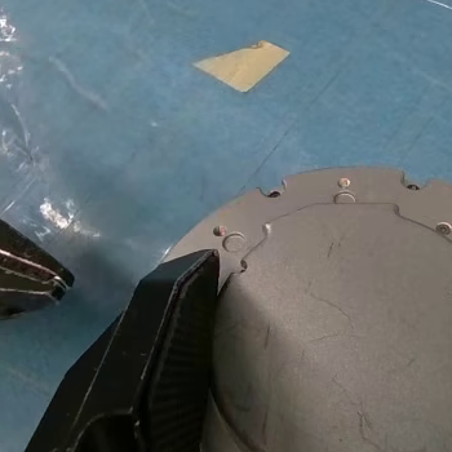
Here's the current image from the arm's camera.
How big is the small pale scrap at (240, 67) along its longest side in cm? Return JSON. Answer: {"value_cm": 2.9}
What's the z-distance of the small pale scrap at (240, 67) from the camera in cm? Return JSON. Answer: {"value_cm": 19.5}
